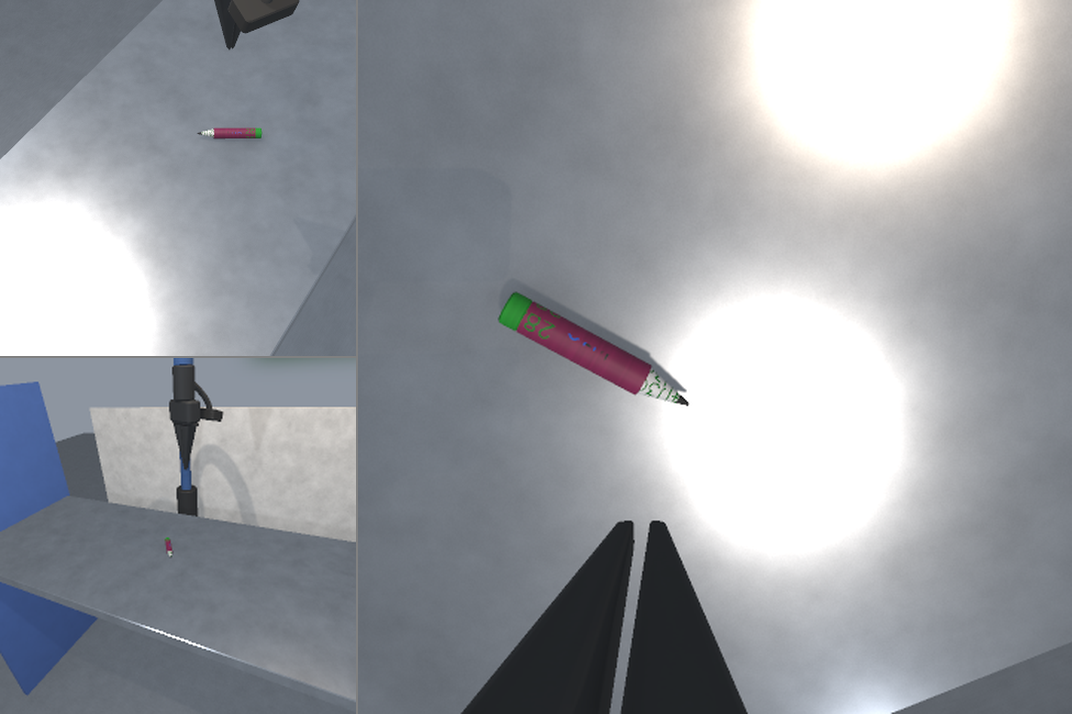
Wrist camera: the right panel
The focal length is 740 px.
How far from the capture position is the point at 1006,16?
0.33 metres

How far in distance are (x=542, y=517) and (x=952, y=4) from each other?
32.2 cm

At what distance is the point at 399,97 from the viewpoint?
13.20 inches

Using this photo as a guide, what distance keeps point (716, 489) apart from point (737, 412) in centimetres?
4.6

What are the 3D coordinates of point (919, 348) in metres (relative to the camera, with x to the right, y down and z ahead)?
(0.104, -0.004, 0.377)

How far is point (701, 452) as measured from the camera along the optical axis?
39.3 cm

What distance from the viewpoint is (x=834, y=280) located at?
0.37 meters

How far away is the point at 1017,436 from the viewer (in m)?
0.39

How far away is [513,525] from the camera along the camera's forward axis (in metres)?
0.41

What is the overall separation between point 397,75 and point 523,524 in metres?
0.23

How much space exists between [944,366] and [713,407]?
12.0 centimetres

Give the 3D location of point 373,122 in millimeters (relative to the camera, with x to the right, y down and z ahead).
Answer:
(-156, -107, 338)

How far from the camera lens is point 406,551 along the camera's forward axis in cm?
40.9

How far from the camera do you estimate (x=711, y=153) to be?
1.133 ft

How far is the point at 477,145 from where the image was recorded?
342mm

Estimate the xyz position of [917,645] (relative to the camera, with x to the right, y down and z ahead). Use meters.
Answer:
(0.118, 0.169, 0.435)

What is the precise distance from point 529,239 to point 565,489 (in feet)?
0.44
